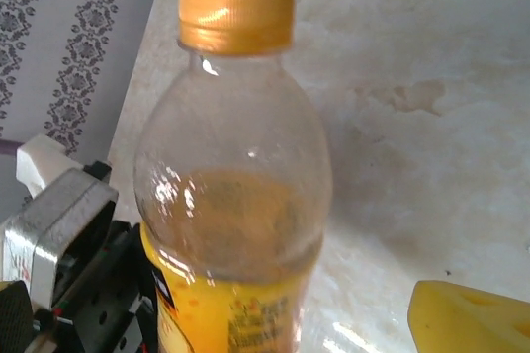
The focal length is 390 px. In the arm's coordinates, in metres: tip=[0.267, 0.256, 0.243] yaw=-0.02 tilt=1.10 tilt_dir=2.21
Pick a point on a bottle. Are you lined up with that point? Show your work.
Bottle: at (201, 235)
Where the gripper would land if lowered vertically: (508, 289)
Error right in the picture ≈ -0.024 m
Error up in the picture ≈ 0.019 m
Picture right, in the arm's axes = (cos(yaw), sin(yaw)) = (cos(-0.02), sin(-0.02)) = (1.000, -0.020)
Picture up, in the arm's axes = (-sin(yaw), cos(yaw)) = (0.020, 1.000)
Move = error right · picture right + error up · picture up = -0.024 · (1.000, -0.020) + 0.019 · (0.020, 1.000) = (-0.024, 0.019) m
Goal = tip + move = (0.267, 0.256) + (-0.024, 0.019) = (0.243, 0.275) m
Length of the move = √((-0.024)² + 0.019²) = 0.031 m
Lined up (within 0.02 m)? 0.031 ≥ 0.02, so no
